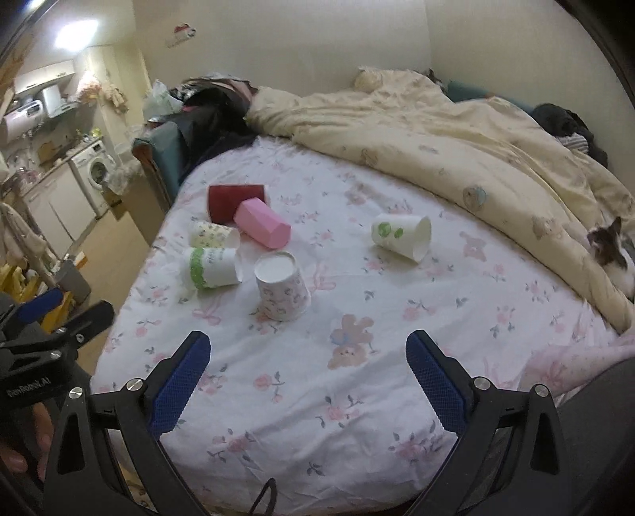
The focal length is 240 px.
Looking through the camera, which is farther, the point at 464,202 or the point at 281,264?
the point at 464,202

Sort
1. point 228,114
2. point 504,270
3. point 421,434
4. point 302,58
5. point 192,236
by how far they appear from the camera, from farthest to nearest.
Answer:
point 302,58 > point 228,114 > point 192,236 > point 504,270 > point 421,434

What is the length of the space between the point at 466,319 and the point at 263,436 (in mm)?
270

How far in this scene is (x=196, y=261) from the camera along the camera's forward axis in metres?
0.32

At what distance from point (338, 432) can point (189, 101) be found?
1409 mm

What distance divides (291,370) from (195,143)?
78.5 centimetres

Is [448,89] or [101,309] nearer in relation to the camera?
[101,309]

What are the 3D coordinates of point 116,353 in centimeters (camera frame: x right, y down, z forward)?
(-27.5, 13.0, 25.5)

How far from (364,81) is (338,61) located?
1.237 feet

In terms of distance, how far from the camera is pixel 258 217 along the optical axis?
15.69 inches

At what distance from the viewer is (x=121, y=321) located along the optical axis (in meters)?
0.30

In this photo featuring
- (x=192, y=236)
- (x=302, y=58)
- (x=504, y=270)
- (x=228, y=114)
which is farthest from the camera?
(x=302, y=58)

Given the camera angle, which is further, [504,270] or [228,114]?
[228,114]

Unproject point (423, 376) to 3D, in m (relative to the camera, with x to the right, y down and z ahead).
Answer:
(0.050, 0.048, 0.089)

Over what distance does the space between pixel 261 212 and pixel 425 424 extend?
0.38m

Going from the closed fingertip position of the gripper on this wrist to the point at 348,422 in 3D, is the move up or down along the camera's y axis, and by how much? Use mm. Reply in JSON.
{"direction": "down", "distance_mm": 115}

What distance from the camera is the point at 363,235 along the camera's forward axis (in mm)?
413

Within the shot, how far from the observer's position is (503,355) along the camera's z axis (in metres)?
0.20

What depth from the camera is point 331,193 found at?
52.6 cm

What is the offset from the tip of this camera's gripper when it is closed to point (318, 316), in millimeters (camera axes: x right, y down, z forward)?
(13, 31, 179)

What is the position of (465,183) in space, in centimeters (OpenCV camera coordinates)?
(29.9, -15.2, 37.4)

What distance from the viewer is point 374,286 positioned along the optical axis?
331 millimetres

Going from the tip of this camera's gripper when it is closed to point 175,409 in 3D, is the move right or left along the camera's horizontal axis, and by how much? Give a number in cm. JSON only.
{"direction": "left", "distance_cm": 5.1}

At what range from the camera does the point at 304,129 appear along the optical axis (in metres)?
0.73

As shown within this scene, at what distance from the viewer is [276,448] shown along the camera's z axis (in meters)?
0.18

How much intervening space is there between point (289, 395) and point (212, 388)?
9.2cm

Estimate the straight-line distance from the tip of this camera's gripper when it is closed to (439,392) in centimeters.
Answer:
7.5
